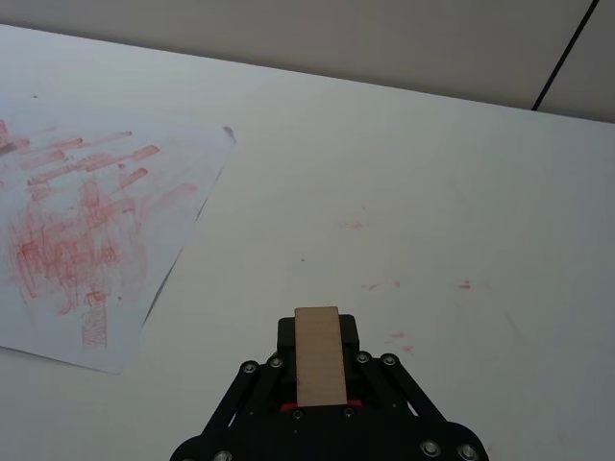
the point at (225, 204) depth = 27.9 cm
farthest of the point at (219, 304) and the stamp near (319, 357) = the point at (219, 304)
